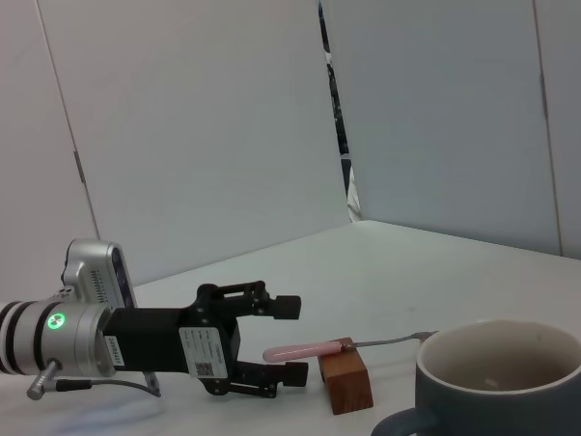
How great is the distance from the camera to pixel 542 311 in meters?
0.538

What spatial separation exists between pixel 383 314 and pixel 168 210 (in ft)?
1.453

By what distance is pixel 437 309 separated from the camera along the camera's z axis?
589 mm

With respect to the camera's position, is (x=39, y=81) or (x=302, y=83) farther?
(x=302, y=83)

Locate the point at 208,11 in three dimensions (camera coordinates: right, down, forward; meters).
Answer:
(-0.125, -0.319, 0.904)

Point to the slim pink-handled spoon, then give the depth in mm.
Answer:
[308, 348], 471 mm

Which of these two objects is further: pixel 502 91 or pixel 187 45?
pixel 187 45

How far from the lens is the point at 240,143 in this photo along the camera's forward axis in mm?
948

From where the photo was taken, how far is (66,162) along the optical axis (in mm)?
857

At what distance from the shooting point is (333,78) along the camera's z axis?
1.026 m

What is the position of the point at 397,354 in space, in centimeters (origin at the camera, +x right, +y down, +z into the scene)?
(9.2, 11.8, 50.7)

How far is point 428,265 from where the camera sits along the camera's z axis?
0.727 metres

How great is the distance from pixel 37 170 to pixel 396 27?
55.0cm

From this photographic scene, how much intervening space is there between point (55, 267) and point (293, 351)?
20.77 inches

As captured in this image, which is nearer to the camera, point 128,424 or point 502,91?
point 128,424

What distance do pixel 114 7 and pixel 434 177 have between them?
524 millimetres

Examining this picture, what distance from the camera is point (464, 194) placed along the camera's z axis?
0.786 metres

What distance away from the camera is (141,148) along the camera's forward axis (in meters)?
0.892
